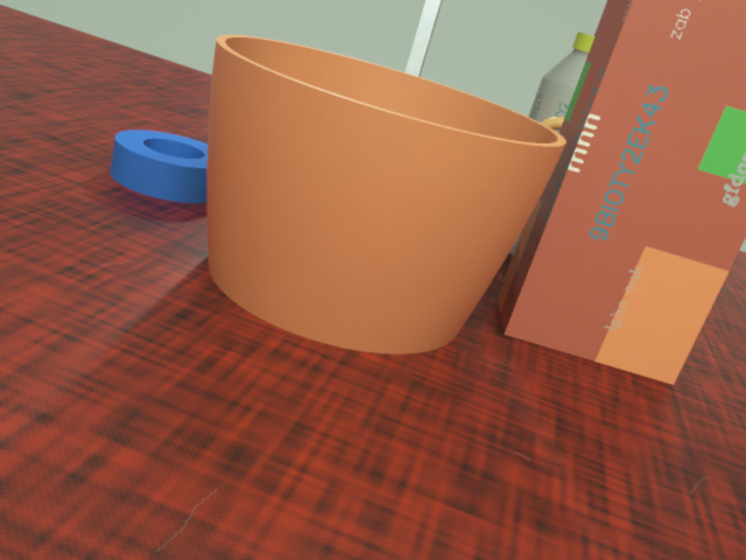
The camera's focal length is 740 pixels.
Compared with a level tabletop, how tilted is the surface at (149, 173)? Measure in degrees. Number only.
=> 90
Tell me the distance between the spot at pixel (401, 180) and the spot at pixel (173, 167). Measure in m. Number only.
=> 0.168
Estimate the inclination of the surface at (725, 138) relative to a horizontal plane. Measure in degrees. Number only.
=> 90
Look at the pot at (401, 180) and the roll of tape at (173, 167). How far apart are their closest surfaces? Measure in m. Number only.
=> 0.038
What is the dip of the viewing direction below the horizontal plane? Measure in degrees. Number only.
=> 21
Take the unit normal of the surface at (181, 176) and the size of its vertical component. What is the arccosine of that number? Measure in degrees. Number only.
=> 90
